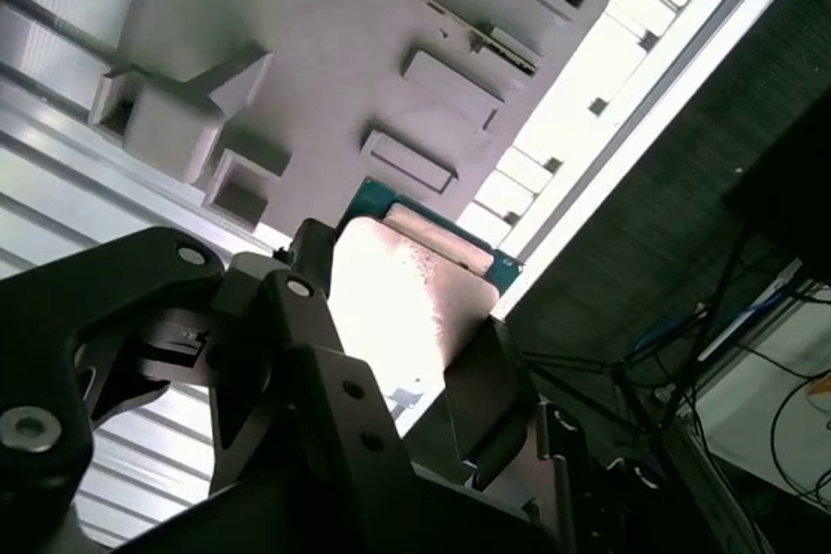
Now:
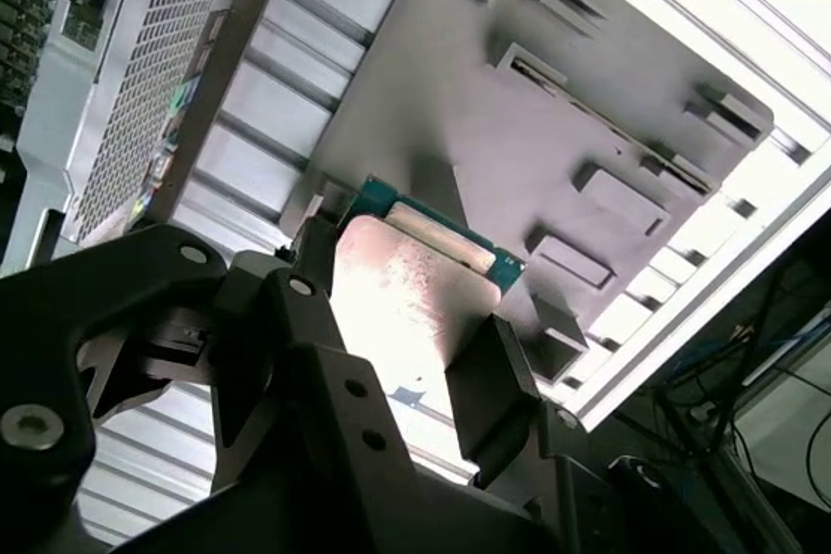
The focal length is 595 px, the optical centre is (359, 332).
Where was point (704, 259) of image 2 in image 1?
[559, 164]
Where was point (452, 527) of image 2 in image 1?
on the gripper
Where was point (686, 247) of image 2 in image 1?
[543, 154]
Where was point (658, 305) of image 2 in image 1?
[516, 219]
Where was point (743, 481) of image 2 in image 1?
[697, 458]
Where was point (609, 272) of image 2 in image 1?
[450, 175]
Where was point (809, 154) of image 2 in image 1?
[657, 39]
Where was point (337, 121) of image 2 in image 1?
[137, 5]
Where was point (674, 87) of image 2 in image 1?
out of view
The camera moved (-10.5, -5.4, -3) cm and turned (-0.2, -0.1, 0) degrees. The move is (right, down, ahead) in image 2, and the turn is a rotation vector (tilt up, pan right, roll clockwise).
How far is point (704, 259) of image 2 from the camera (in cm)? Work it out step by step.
Same point in image 1: (559, 164)
Lens distortion: small
With the camera's turn undone = (559, 164) rotated by (0.2, 0.1, 0) degrees = (560, 162)
Parallax in x = 560 - 704 = -144 px
Pixels from centre = 560 - 359 = 201 px
Depth = (focal length × move right - pixels from centre × move ahead) / parallax = (595 × (-10.5) - 201 × (-3)) / (-144) = (-6247.5 - (-603)) / (-144) = -5644.5 / (-144) = 39.2 cm
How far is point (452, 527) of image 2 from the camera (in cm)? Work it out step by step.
Same point in image 1: it moves with the camera, so can't triangulate
Depth by eye ≈ 8.2 cm
